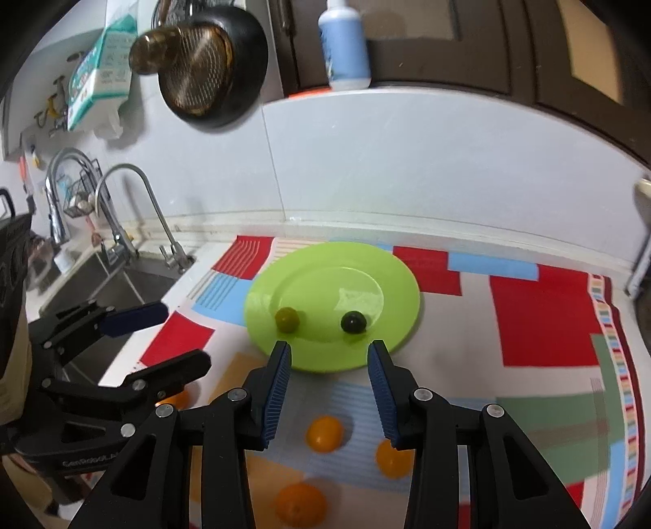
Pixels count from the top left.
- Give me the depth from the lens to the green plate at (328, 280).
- 13.6 inches
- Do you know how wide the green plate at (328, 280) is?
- 8.3 inches
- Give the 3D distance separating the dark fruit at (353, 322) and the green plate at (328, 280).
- 4.0 inches
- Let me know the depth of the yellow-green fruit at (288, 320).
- 10.8 inches
